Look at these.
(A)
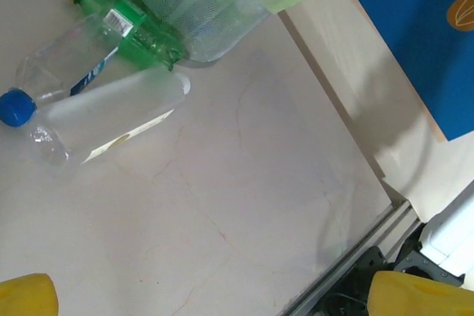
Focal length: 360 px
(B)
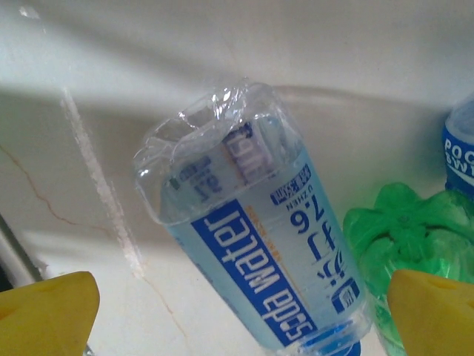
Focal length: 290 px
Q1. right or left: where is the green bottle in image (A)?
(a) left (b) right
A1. a

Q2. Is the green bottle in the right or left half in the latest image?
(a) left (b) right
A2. b

